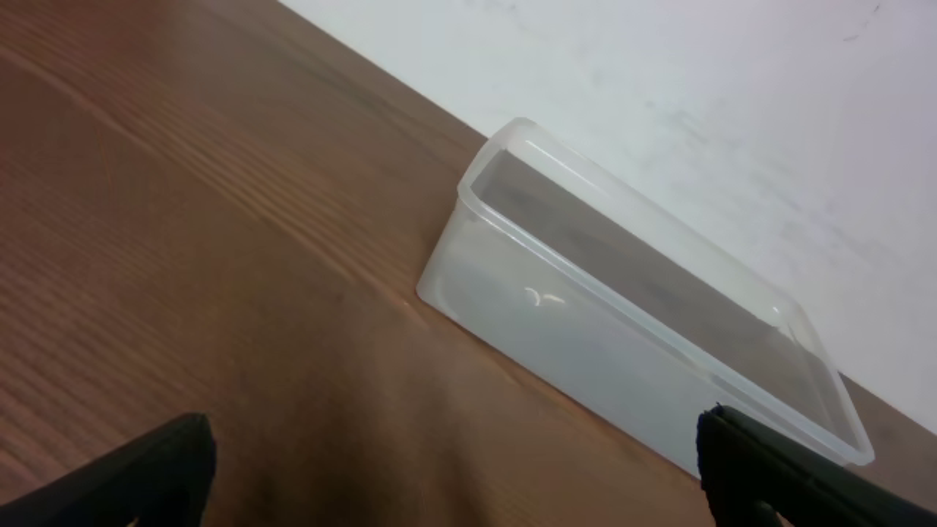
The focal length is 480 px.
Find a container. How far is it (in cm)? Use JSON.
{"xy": [571, 273], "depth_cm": 27.8}
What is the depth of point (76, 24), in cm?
38.0
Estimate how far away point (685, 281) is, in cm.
44.2
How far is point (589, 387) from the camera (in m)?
0.336
